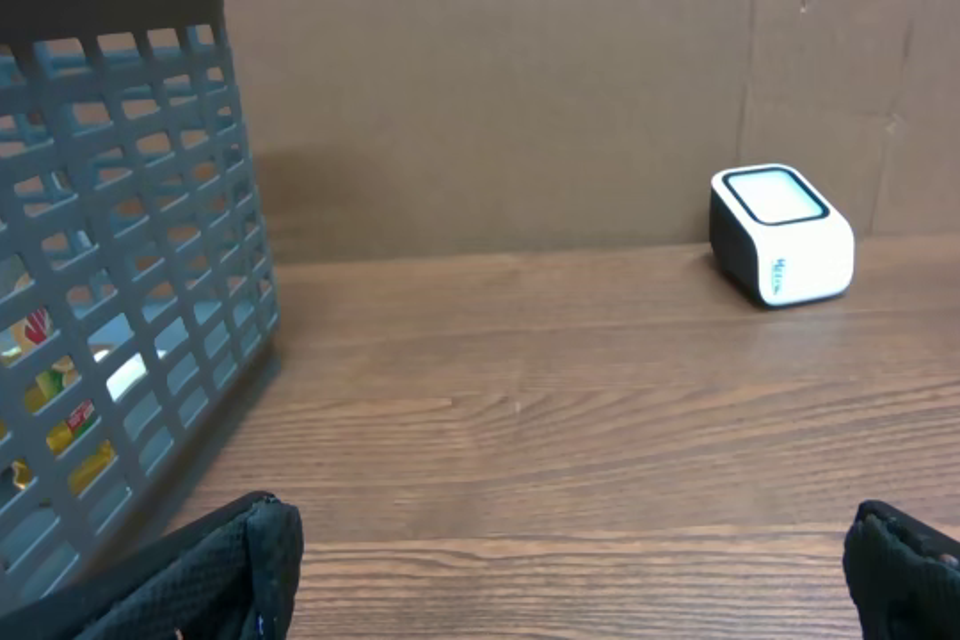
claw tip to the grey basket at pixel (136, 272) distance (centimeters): 28.9
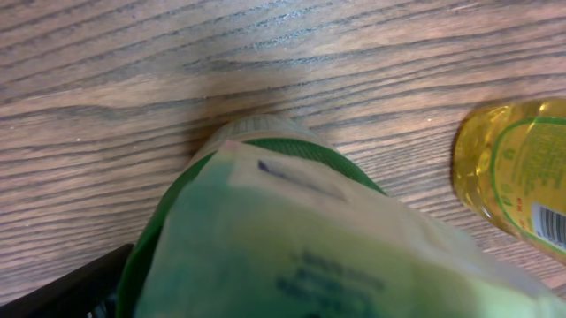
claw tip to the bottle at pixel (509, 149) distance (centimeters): 10.3
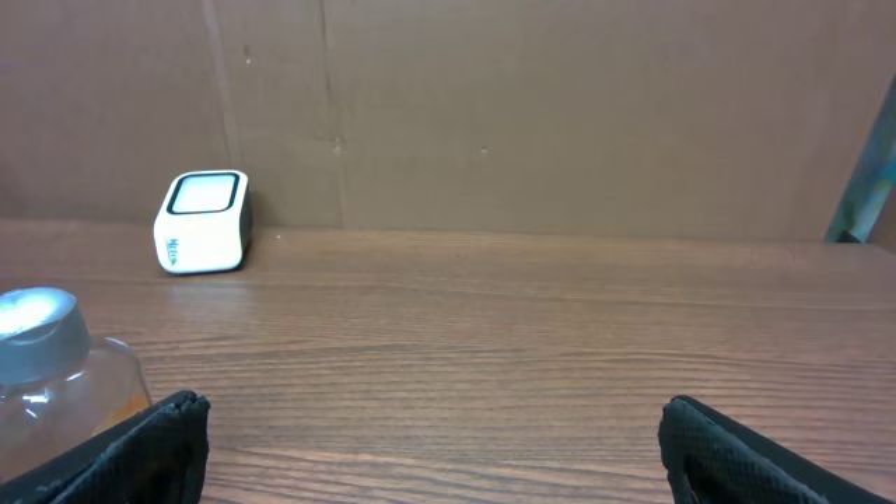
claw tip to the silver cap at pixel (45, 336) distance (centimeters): 16.2
